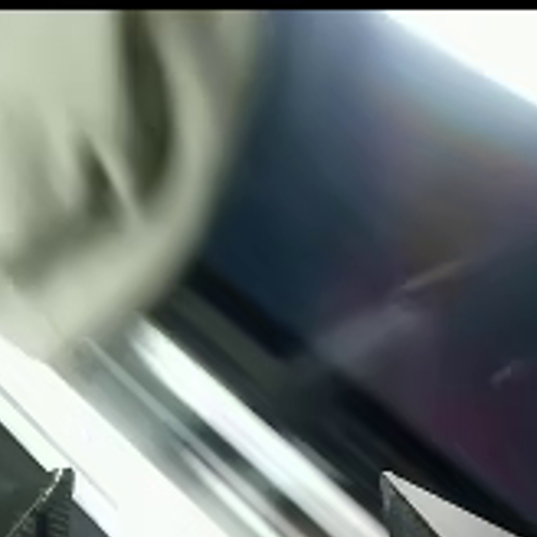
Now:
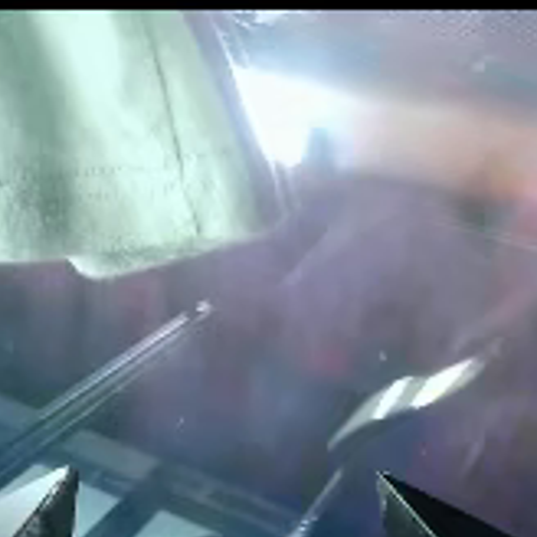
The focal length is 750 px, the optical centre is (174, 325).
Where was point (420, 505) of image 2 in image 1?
on the gripper
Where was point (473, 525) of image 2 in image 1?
on the gripper
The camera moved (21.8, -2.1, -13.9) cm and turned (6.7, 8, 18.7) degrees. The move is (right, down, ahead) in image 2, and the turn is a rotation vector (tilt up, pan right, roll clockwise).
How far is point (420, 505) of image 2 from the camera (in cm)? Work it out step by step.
In image 1: it moves with the camera, so can't triangulate
Depth ≈ 16.6 cm
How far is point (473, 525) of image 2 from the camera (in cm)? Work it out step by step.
In image 1: it moves with the camera, so can't triangulate
Depth ≈ 15.3 cm
